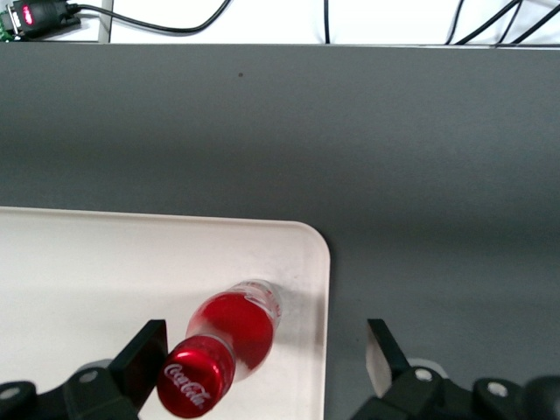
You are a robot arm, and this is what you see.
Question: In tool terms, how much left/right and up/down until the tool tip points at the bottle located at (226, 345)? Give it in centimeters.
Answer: 1.5 left, 0.2 down

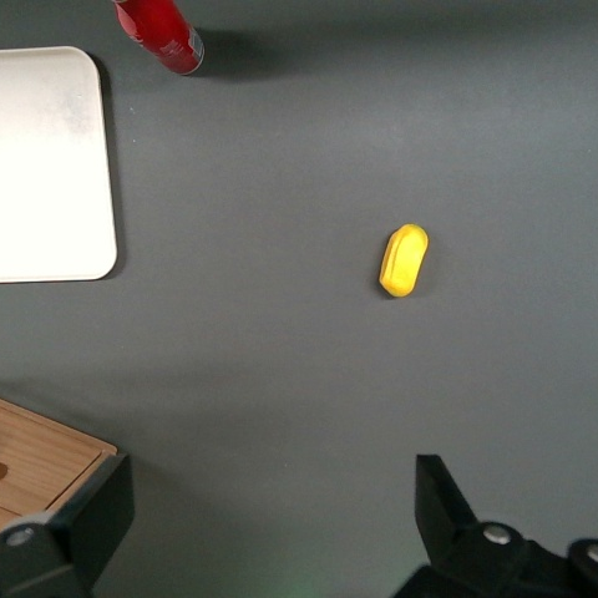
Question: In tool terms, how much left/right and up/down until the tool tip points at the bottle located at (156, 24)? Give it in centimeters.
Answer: 12.0 left, 26.4 up

